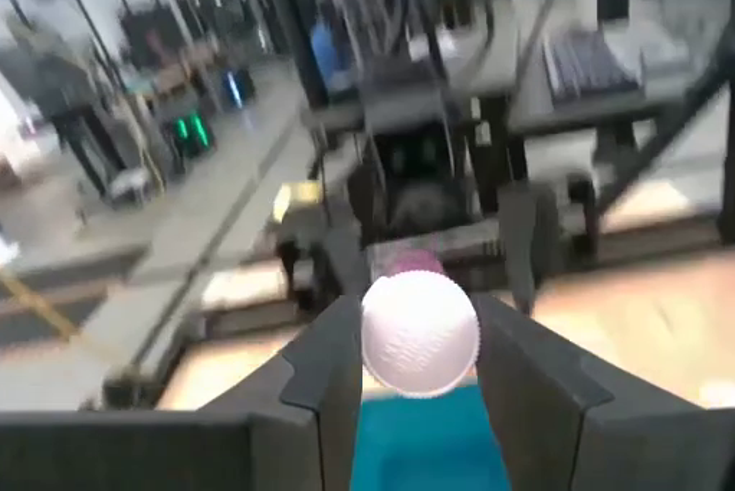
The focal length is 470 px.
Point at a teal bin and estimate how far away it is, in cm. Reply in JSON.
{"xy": [426, 448], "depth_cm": 42.2}
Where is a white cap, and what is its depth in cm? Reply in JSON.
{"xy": [420, 324], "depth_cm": 9.9}
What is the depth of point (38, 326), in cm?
268.9
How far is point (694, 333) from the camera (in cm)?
45.2
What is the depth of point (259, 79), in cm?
532.2
